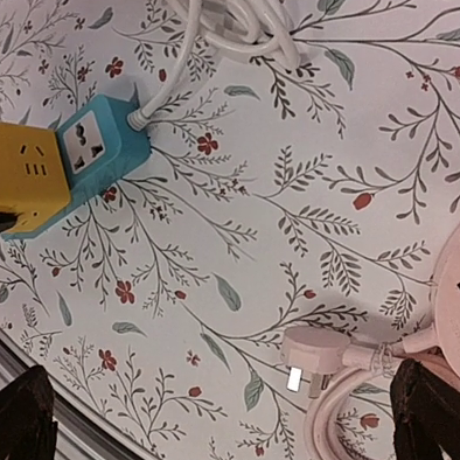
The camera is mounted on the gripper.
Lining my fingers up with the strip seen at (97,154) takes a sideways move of 7.8 centimeters left.
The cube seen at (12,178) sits 19.2 centimeters from the gripper's fingertips.
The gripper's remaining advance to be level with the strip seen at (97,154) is 17.5 centimeters.
